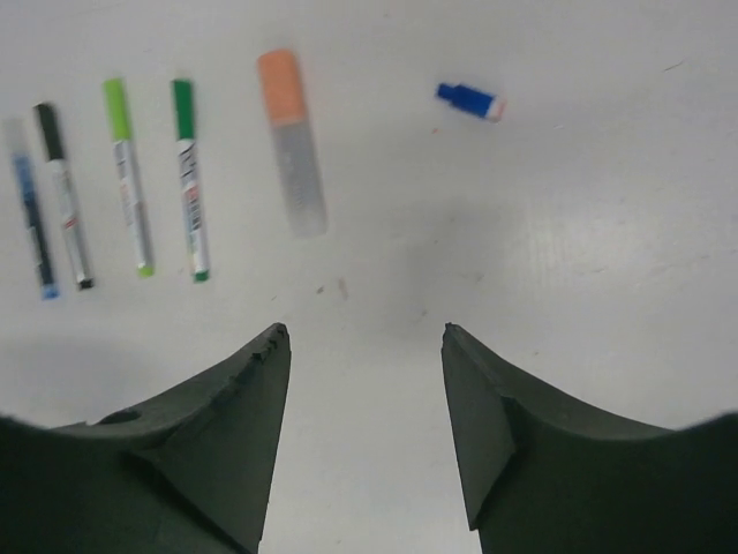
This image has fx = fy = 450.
Looking down the gripper's axis, how far ahead of the tips is the black cap at (44, 110) in centimetres?
22.8 centimetres
lateral delta fingertips to the black cap at (44, 110)
In centimetres, please.
Left by 24.4 centimetres
